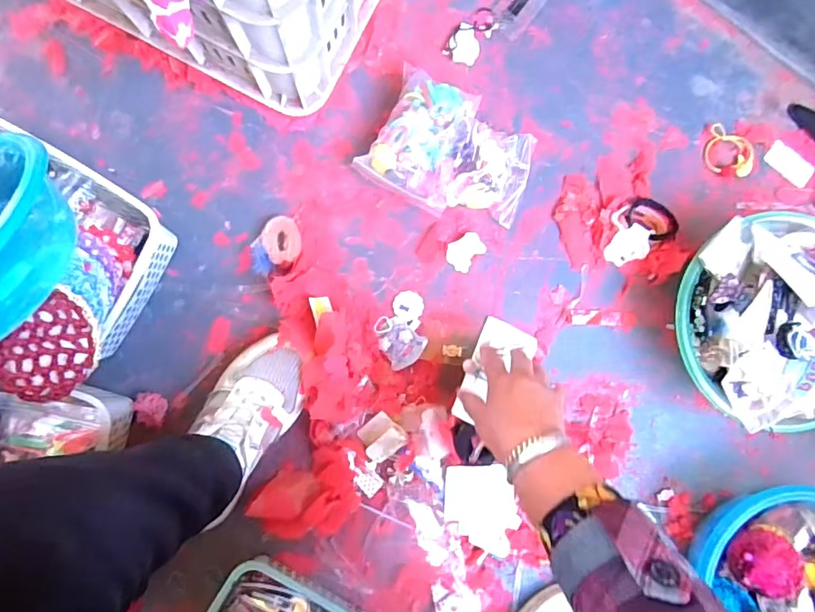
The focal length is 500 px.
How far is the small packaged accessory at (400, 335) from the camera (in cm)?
57.2
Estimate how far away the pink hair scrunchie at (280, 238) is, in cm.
56.7
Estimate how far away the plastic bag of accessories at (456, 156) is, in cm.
56.8
